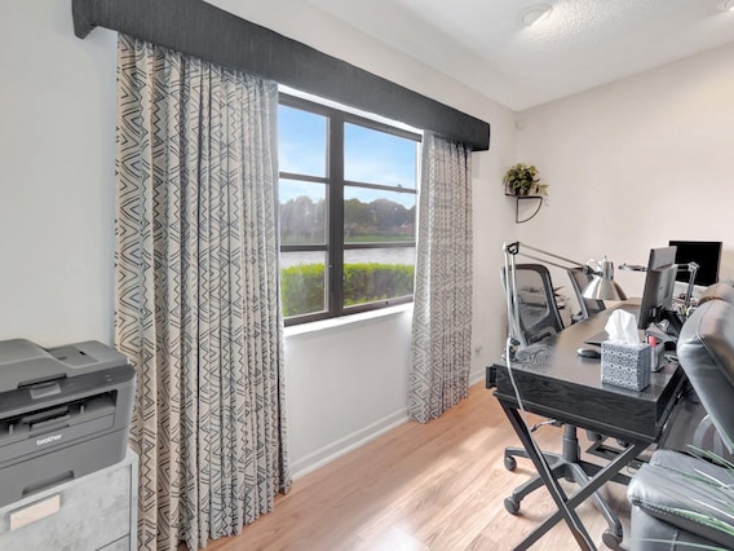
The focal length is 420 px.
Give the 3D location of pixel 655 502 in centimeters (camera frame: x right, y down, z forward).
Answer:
(75, 59, 105)

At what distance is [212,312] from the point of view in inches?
69.8

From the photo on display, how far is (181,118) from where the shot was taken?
1708mm

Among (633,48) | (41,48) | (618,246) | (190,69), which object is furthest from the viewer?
(618,246)

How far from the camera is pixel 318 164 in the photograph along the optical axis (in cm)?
253

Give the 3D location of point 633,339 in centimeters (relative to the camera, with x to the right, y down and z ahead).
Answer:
(93, 22, 142)

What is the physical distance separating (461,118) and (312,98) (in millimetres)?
1226

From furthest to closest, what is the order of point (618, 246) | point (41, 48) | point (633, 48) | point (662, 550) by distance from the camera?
point (618, 246) > point (633, 48) > point (41, 48) > point (662, 550)

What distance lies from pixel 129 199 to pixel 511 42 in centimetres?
253

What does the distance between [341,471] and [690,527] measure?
1708 mm

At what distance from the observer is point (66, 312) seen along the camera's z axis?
152 cm

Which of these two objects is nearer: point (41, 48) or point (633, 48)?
point (41, 48)

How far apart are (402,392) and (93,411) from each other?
2049mm

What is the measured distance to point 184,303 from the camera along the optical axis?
1.71 metres

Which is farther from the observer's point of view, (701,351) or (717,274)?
(717,274)

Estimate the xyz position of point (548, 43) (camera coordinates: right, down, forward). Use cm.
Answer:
(125, -160, 283)

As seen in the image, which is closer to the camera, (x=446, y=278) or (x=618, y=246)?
(x=446, y=278)

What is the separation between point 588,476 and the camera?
196 centimetres

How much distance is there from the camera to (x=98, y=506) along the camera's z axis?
130 centimetres

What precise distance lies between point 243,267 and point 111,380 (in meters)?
0.71

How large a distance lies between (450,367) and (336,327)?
3.80 ft

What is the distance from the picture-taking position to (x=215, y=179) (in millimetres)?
1767

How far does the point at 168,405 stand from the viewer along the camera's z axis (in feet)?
5.52
